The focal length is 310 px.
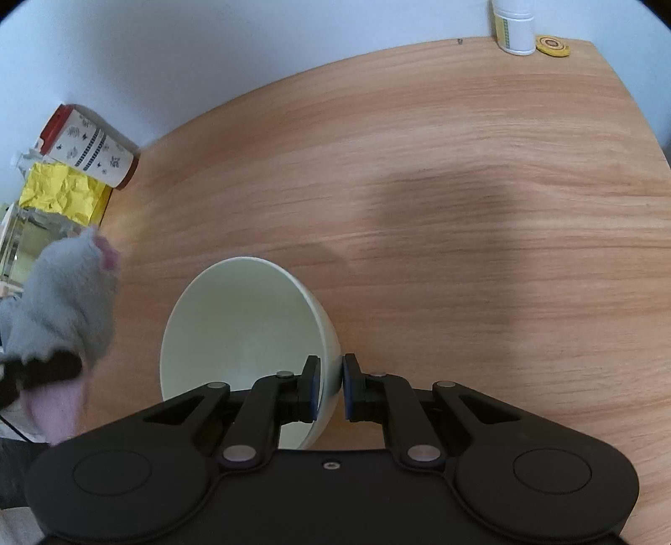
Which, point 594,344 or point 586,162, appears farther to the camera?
point 586,162

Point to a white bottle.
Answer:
(513,27)

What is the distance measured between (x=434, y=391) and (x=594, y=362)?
5.00 inches

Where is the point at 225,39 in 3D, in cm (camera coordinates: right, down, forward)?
(-11.9, -27.6, 24.4)

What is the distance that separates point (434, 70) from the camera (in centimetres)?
22.6

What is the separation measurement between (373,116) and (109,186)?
443mm

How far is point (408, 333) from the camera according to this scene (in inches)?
7.22

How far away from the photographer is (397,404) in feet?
0.259

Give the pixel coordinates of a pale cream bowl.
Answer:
(235,327)

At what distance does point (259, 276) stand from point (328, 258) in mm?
74

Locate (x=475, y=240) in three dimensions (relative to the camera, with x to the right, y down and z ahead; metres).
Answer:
(0.088, -0.032, 0.180)

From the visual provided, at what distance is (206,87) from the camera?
31.4 cm

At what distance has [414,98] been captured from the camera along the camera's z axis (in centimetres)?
22.5

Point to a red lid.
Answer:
(55, 128)

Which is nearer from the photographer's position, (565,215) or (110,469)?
(110,469)

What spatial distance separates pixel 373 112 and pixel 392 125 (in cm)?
2.7

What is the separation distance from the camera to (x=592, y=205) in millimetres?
149

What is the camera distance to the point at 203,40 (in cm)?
24.1

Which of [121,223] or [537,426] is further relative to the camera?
[121,223]

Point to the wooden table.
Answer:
[461,188]

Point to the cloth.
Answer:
(67, 302)

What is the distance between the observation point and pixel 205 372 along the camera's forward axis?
6.51 inches

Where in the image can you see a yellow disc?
(553, 45)
